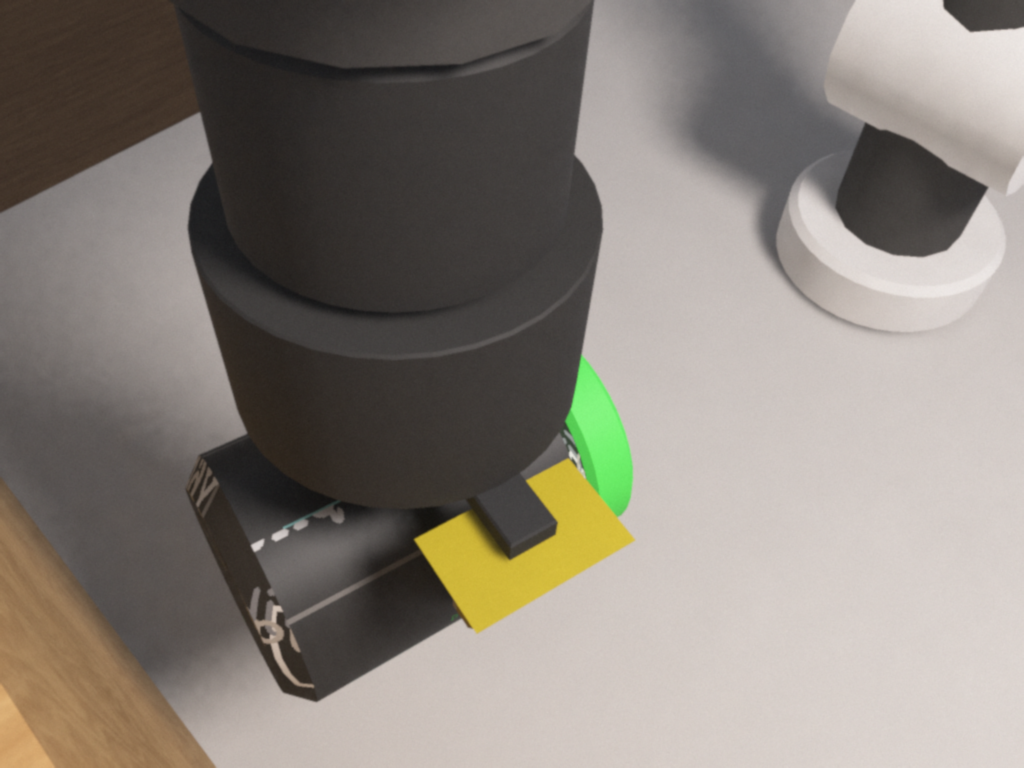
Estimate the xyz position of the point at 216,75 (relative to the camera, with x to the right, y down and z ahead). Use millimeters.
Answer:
(-40, -42, 124)

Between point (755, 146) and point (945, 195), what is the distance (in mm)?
157

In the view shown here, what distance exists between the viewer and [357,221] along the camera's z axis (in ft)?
0.437

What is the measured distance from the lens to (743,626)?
38.3 cm

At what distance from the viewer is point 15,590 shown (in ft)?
0.590

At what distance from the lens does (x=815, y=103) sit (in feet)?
1.937

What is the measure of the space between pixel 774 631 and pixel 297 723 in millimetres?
198

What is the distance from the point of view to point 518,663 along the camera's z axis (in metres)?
0.372

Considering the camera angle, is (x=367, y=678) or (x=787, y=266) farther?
(x=787, y=266)

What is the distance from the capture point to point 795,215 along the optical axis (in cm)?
48.2

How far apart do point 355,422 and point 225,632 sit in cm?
25.6

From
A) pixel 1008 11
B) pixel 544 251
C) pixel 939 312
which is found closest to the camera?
pixel 544 251

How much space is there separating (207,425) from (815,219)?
1.072 feet

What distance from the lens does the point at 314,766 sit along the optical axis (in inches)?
13.70

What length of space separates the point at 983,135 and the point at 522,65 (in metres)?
0.327

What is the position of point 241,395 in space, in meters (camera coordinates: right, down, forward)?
(-0.053, 0.002, 0.177)

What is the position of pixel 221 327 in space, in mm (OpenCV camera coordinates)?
(-52, -10, 162)

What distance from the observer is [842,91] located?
41.7 cm

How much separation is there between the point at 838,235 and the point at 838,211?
17 mm

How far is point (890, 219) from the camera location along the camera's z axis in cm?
44.8

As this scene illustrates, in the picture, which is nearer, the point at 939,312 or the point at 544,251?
the point at 544,251

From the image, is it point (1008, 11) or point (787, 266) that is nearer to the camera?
point (1008, 11)

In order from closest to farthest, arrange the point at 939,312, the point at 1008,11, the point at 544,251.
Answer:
the point at 544,251 → the point at 1008,11 → the point at 939,312
